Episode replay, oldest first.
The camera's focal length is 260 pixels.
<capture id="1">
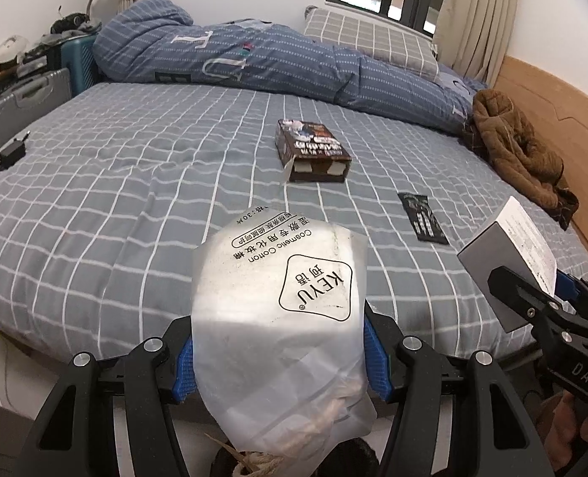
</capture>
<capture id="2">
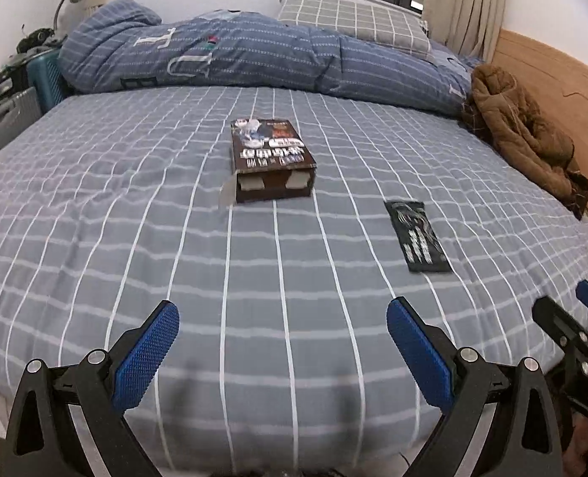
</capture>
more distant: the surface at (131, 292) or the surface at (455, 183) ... The surface at (455, 183).
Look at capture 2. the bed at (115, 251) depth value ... 21 cm.
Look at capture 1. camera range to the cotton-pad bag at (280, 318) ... 8 cm.
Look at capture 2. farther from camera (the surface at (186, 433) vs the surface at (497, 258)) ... The surface at (497, 258).
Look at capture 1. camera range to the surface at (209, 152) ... 39 cm.
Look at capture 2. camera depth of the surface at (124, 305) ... 18 cm.
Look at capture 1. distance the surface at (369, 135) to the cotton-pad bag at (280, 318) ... 69 cm.
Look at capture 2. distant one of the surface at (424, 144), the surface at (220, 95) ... The surface at (220, 95).
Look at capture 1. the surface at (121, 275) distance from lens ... 20 cm.
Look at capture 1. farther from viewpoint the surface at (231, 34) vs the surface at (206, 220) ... The surface at (231, 34).
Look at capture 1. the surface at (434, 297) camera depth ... 26 cm.
